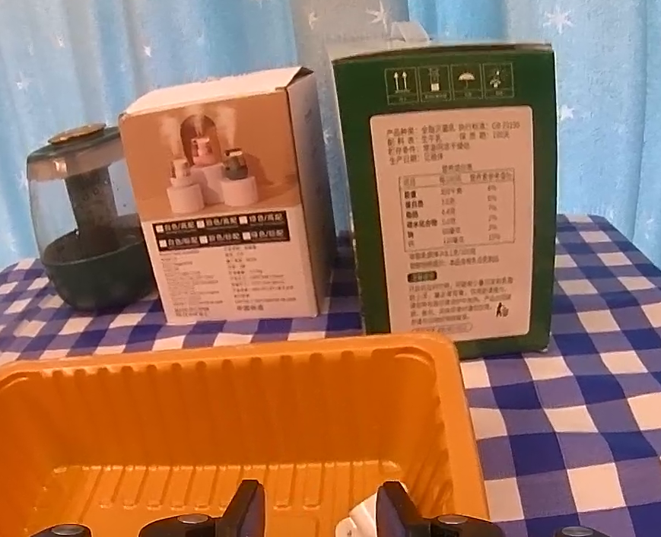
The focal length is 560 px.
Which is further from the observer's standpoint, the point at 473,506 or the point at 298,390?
the point at 298,390

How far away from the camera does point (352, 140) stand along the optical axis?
31.7 cm

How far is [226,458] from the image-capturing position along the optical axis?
11.95 inches

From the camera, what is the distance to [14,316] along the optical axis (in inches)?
21.11

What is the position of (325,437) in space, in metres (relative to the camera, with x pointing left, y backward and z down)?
(0.003, -0.295, 0.090)

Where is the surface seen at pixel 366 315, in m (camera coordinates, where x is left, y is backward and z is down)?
(-0.023, -0.364, 0.030)

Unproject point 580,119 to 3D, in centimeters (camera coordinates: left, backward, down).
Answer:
(-27.0, -56.6, -17.1)

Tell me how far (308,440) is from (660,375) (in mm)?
237

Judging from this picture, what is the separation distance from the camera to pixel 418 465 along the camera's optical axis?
26.1cm

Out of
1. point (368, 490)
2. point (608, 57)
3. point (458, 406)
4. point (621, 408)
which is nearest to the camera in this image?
point (458, 406)

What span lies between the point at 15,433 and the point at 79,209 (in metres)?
0.259

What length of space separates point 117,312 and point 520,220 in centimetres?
36.5

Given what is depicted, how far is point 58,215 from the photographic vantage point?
1.634 ft

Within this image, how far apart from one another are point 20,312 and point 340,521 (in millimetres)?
446

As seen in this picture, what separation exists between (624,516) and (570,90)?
0.460m

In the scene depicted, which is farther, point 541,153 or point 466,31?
point 466,31

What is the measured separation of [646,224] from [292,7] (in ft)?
1.609

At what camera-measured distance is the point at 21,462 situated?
0.958 ft

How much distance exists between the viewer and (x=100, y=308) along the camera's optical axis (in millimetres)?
513

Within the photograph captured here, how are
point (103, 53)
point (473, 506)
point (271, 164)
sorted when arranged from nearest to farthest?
point (473, 506)
point (271, 164)
point (103, 53)

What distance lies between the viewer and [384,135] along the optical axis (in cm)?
31.5

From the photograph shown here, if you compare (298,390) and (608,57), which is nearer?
(298,390)

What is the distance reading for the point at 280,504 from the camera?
0.278 meters
